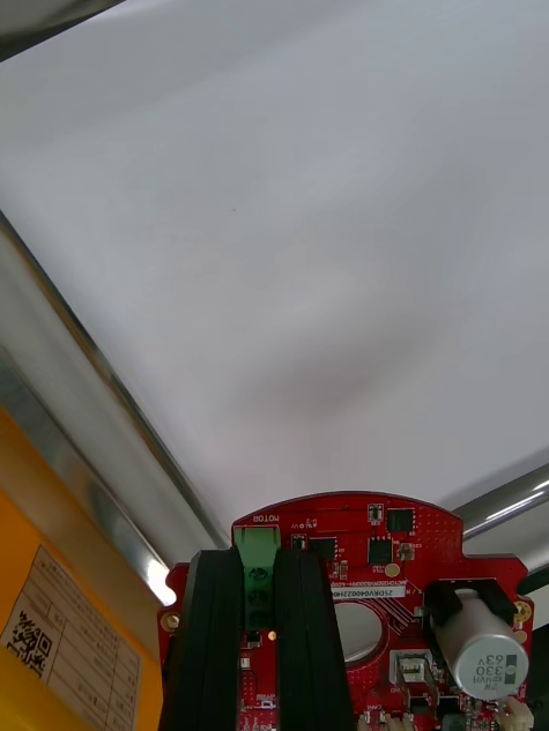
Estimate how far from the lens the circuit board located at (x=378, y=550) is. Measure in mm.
It's roughly 116 mm from the lens.

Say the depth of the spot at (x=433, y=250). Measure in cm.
Close to 15.1 cm.

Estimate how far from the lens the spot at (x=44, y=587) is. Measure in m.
Estimated at 0.155 m.

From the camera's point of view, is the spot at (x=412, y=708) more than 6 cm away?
Yes.

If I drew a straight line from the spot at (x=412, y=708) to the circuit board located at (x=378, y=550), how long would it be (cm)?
It comes to 3.9 cm.

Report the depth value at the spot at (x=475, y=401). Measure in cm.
That's 17.7 cm.

